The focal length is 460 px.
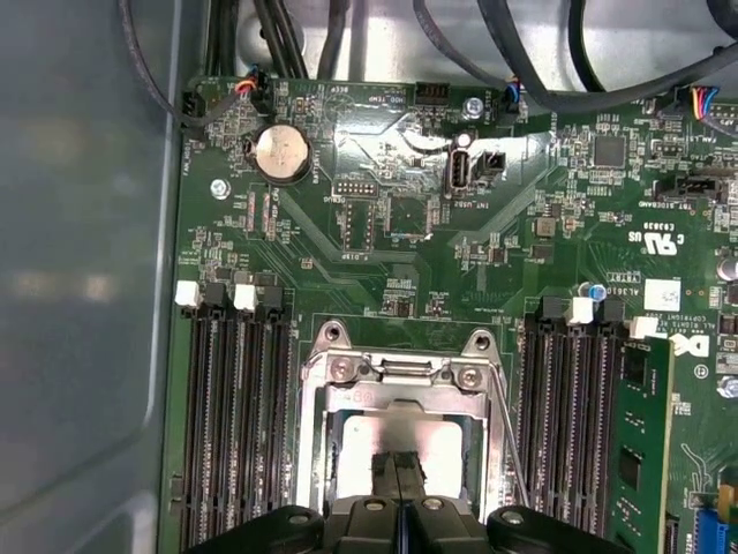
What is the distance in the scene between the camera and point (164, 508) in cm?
17.2

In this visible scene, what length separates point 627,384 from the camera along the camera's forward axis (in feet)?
0.515

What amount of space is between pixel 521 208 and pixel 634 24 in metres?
0.093

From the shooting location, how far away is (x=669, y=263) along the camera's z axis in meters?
0.169

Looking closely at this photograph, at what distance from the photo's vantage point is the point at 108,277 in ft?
0.455

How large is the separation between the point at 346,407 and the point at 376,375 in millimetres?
16

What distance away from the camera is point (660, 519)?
0.448 feet

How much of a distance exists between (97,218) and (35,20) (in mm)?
50

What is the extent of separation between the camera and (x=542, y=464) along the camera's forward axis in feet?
0.548

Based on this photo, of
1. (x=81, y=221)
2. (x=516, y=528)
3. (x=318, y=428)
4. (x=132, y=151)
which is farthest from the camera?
(x=318, y=428)

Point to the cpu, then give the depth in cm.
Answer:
(376,444), 16.3 cm

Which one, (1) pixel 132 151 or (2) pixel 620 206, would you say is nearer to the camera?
(1) pixel 132 151

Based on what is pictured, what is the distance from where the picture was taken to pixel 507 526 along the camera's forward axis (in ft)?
0.322

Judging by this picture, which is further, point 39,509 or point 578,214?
point 578,214

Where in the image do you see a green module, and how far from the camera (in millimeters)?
(640, 461), 147 millimeters

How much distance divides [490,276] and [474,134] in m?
0.054

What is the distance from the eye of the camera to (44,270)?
112 millimetres

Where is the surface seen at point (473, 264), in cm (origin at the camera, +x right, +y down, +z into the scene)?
(4.0, -0.6, 17.2)

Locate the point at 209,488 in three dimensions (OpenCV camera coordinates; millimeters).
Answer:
(-59, 78, 171)
